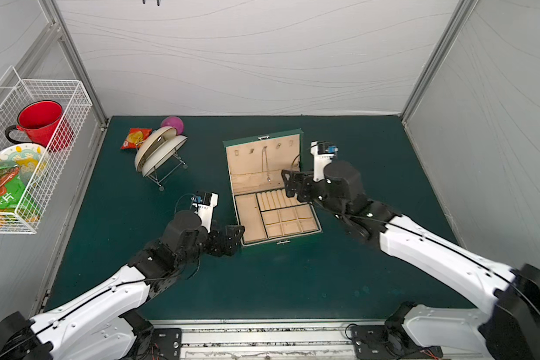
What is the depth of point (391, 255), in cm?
57.1
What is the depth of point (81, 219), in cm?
97.5
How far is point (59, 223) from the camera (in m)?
0.982
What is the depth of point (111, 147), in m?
1.141
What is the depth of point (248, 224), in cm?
89.9
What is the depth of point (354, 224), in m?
0.604
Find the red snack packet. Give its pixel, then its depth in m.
(135, 137), 1.148 m
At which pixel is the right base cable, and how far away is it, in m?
(345, 330), 0.759 m
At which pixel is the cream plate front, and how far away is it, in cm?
(174, 145), 91.6 cm
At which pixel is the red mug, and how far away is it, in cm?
(44, 123), 66.4 cm
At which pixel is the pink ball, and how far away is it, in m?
(174, 121), 1.145 m
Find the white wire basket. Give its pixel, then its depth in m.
(42, 121), 0.681 m
